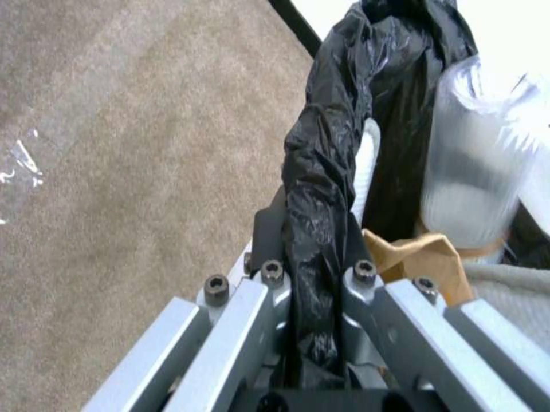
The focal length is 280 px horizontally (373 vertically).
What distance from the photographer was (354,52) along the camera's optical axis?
13.3 centimetres

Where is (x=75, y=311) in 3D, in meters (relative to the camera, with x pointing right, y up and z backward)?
(-0.279, -0.111, -0.387)

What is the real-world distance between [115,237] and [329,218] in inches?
17.07

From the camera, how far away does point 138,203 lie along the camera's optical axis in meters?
0.47

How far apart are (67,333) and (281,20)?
0.82 m

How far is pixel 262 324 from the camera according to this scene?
0.08 metres

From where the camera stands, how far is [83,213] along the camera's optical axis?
42.2cm

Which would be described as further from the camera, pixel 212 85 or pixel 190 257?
pixel 212 85

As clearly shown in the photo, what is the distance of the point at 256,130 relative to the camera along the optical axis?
685mm

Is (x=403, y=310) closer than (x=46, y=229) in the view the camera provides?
Yes

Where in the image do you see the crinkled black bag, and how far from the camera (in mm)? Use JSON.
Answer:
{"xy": [321, 189], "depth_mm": 108}

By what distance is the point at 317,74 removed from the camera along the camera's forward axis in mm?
131

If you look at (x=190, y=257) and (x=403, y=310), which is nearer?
(x=403, y=310)

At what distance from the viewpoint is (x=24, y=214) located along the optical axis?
0.38 meters

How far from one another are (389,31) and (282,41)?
766 mm

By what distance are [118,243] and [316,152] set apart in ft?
1.40

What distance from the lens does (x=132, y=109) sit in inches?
20.09

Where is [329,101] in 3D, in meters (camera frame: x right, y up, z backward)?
(0.024, 0.034, -0.122)
